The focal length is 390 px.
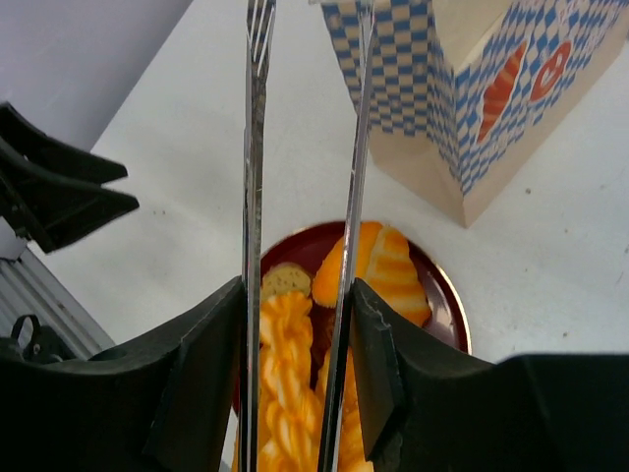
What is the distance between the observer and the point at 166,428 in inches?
2.66

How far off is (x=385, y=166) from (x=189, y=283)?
333 millimetres

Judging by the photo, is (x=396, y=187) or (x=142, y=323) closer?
(x=396, y=187)

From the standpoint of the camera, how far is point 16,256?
29.33 inches

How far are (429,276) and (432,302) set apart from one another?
0.030 metres

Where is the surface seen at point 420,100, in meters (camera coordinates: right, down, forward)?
(0.089, -0.119, 0.324)

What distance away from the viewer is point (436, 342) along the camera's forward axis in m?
0.085

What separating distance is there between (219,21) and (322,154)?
1.222 ft

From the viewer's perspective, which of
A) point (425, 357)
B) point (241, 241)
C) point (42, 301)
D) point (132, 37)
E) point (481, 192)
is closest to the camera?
point (425, 357)

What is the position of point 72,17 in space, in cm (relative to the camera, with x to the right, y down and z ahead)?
(-42.0, -38.9, 65.9)

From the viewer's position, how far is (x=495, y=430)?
1.48 inches

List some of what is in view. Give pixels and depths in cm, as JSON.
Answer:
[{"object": "paper bag", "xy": [462, 109], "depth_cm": 25.6}, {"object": "plate", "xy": [444, 329], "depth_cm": 43.3}, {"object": "fake bread", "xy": [286, 394], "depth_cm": 39.6}]

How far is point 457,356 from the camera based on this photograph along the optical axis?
76mm

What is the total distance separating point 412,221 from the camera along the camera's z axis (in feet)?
1.592

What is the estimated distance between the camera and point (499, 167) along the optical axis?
396 millimetres

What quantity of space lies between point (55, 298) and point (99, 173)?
0.390m

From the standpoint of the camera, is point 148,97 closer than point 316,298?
No

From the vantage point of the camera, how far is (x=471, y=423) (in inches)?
1.69
